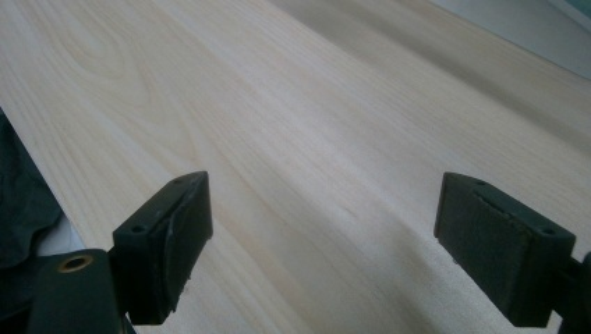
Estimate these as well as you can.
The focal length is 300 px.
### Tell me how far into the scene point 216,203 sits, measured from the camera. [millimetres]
139 mm

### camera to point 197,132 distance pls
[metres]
0.155 m

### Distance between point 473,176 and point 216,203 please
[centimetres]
11.4 cm

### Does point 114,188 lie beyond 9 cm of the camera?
Yes

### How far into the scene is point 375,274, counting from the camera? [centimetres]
11.9 cm

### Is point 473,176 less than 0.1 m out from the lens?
No

